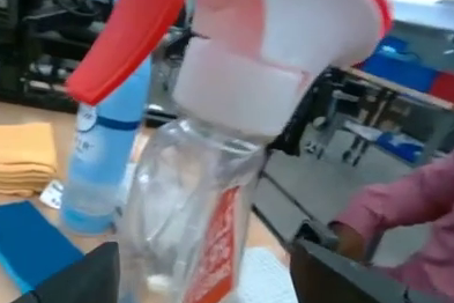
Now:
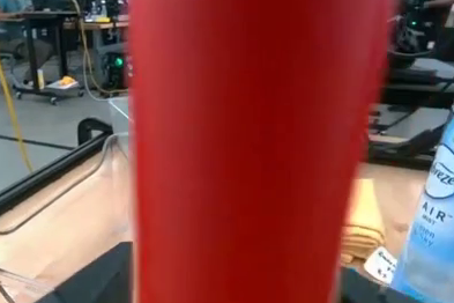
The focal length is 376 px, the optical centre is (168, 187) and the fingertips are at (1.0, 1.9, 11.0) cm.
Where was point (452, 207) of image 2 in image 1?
[92, 138]
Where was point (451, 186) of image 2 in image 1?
[90, 121]
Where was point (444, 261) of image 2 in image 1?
[92, 183]
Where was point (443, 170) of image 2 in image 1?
[85, 109]
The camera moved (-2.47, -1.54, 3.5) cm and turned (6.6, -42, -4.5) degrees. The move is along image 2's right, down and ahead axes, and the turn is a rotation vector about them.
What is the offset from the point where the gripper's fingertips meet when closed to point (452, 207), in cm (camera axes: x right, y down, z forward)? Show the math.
In image 1: (92, 138)
Lens distortion: too large to triangulate
Depth ≈ 26.9 cm
Right of the camera ≈ 20.6 cm
Down from the camera ≈ 1.4 cm
From the fingertips = (right, down, depth) - fingertips = (20.6, 1.4, 26.9) - (1.0, 1.9, 11.0) = (19.6, -0.5, 15.9) cm
If I closed now, would that point be between the fingertips? no
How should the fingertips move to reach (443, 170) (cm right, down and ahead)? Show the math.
In image 1: (85, 109)
Lens distortion: too large to triangulate
Depth ≈ 27.2 cm
Right of the camera ≈ 20.2 cm
Down from the camera ≈ -1.2 cm
From the fingertips = (right, down, depth) - fingertips = (20.2, -1.2, 27.2) - (1.0, 1.9, 11.0) = (19.2, -3.1, 16.2) cm
If I closed now, would that point be between the fingertips? no
